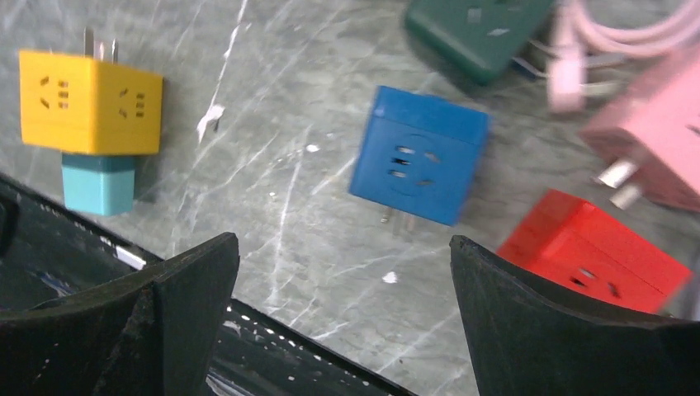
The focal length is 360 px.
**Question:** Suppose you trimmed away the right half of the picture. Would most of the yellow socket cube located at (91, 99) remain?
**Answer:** yes

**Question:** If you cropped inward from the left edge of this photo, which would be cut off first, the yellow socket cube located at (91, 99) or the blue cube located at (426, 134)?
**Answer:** the yellow socket cube

